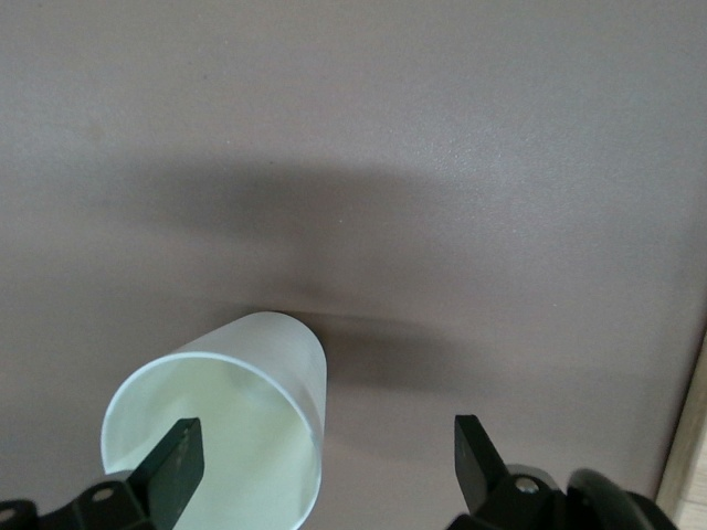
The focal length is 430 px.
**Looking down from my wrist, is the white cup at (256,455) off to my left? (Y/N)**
Y.

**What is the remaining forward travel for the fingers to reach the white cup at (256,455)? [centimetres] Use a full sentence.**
Along where the gripper points, the separation between its tips and the white cup at (256,455) is 2.1 cm.

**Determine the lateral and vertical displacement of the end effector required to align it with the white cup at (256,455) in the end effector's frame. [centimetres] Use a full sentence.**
It's 3.3 cm left and 2.6 cm down in the gripper's frame.

